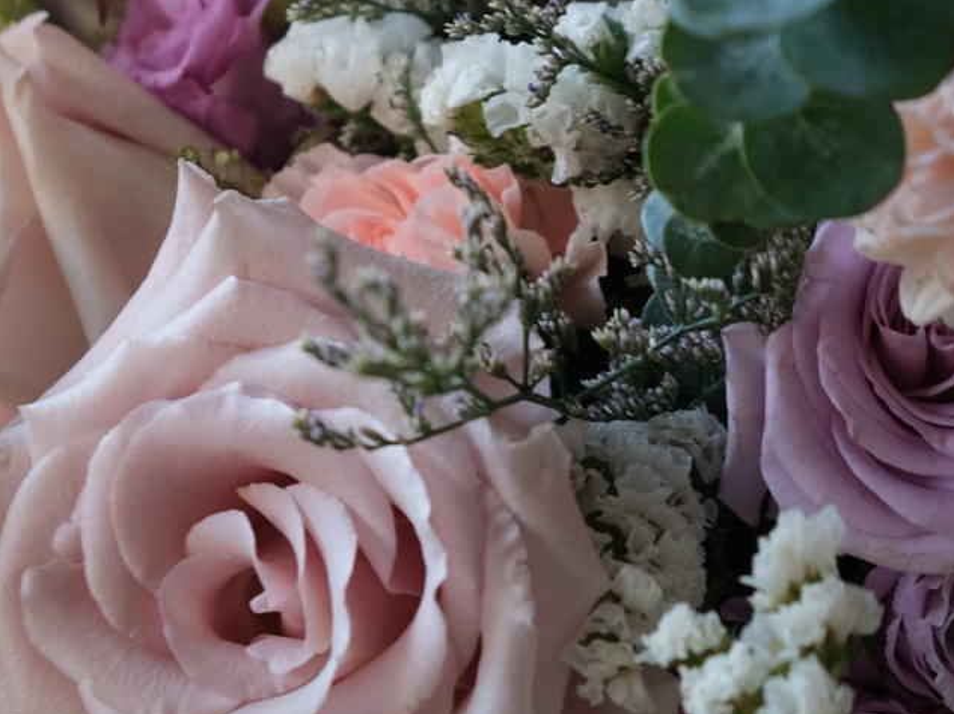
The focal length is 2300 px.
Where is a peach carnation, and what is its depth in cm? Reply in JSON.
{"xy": [437, 213], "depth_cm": 37.1}
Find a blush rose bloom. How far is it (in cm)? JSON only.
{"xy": [284, 628], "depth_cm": 34.8}
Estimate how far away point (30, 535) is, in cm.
33.8
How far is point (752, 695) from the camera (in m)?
0.305
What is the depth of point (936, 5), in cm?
27.5
